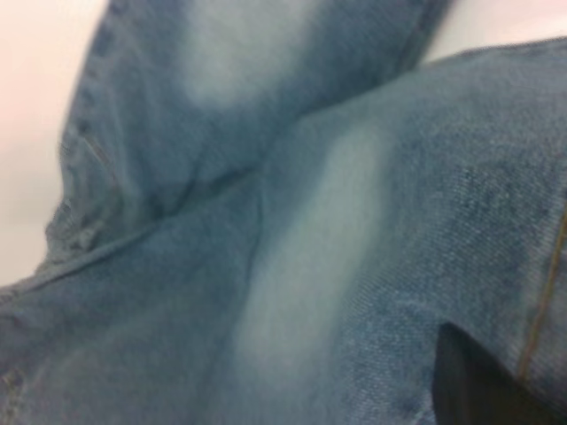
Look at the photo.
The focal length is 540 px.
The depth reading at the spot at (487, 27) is 270 millimetres.
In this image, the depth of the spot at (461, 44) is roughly 276 millimetres.
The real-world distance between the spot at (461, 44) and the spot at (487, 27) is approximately 14 millimetres.
